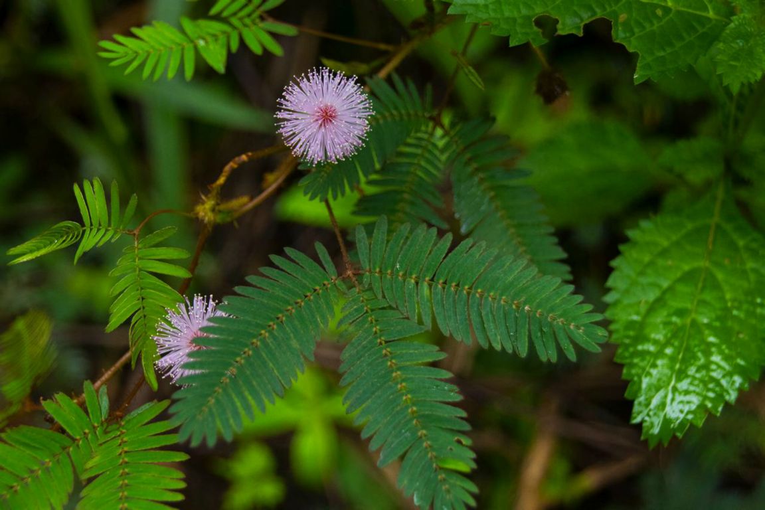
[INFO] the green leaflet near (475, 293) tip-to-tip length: 5.1 centimeters
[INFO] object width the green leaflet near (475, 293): 1.8 centimeters
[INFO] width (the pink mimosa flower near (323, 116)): 1.9 centimeters
